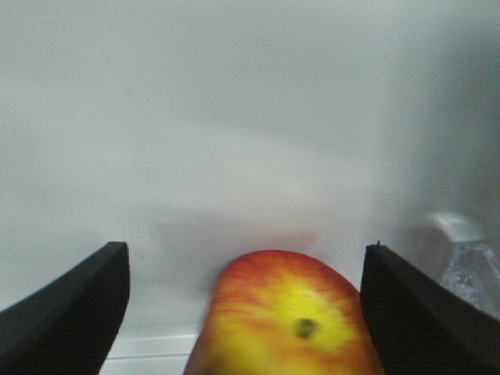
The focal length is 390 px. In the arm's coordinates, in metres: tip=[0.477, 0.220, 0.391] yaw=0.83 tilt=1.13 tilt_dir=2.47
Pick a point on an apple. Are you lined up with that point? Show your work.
Apple: pixel (285, 316)
Where the gripper would land, going straight down: (257, 305)
Offset right in the picture: about 0.009 m
Offset up in the picture: about -0.004 m
Picture right, in the arm's axes = (cos(yaw), sin(yaw)) = (cos(0.83), sin(0.83)) = (0.675, 0.738)
Picture up, in the arm's axes = (-sin(yaw), cos(yaw)) = (-0.738, 0.675)
Move = offset right * picture right + offset up * picture up = 0.009 * (0.675, 0.738) + (-0.004) * (-0.738, 0.675) = (0.009, 0.004) m
New position = tip + move = (0.477, 0.220) + (0.009, 0.004) = (0.486, 0.224) m
Distance to move = sqrt(0.009^2 + 0.004^2) = 0.010 m
Lined up (within 0.02 m)? 0.010 < 0.02, so yes
